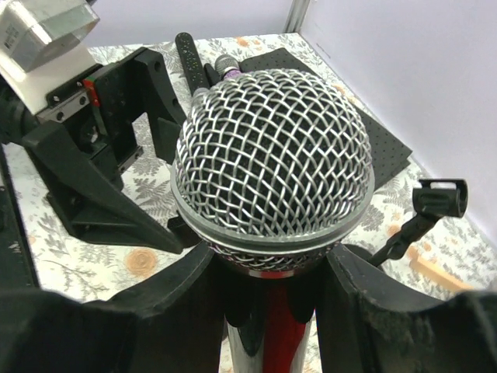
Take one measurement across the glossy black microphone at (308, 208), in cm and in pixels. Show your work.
Real size ≈ 4.5 cm
Opposite edges: (209, 244), (373, 186)
Apparent size = √((373 - 209)² + (244 - 186)²) = 174 px
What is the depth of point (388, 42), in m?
0.73
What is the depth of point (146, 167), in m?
0.53
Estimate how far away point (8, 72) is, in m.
0.19
